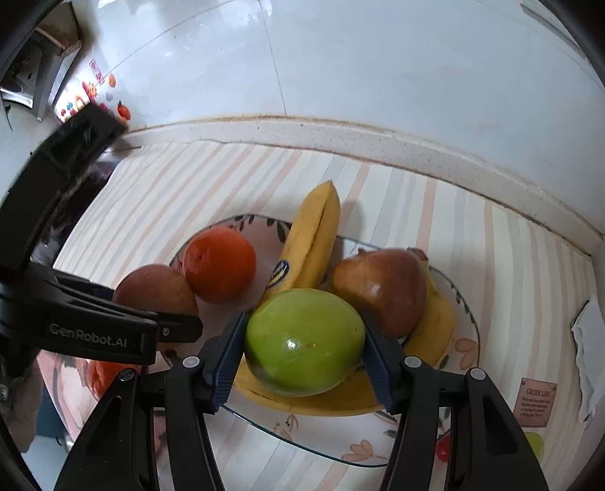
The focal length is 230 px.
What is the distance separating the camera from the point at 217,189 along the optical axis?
289 mm

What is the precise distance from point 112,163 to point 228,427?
68.5 centimetres

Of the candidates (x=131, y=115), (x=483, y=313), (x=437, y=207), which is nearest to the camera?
(x=483, y=313)

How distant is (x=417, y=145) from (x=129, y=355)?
313 mm

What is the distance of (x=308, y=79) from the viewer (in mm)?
219

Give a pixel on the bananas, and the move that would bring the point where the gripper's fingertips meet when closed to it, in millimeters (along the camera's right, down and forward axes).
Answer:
(312, 242), offset (7, -46, 29)

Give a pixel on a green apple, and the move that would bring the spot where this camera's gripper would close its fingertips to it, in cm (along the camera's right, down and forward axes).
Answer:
(304, 342), offset (0.0, -0.2, -3.8)

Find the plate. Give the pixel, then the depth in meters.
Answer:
(467, 325), 0.138 meters

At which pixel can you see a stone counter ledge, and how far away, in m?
(378, 140), 0.246 m

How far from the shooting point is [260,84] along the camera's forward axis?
24.5 cm

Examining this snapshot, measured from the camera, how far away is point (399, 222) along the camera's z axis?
0.733 feet

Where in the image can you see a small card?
(535, 402)

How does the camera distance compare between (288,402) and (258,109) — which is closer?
(288,402)

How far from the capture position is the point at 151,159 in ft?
1.265

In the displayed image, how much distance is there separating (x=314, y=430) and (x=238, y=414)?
0.054 meters

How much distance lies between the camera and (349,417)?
137 millimetres

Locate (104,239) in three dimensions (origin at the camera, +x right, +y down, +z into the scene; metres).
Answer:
(-0.334, -0.030, 0.291)

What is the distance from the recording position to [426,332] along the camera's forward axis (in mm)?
130

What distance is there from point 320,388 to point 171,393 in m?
0.064

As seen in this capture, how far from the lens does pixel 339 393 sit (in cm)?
12.2

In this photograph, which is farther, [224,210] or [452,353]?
[224,210]

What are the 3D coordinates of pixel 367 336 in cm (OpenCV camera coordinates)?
(2.9, 3.5, 9.5)

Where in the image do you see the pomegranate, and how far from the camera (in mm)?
(382,287), 122 mm
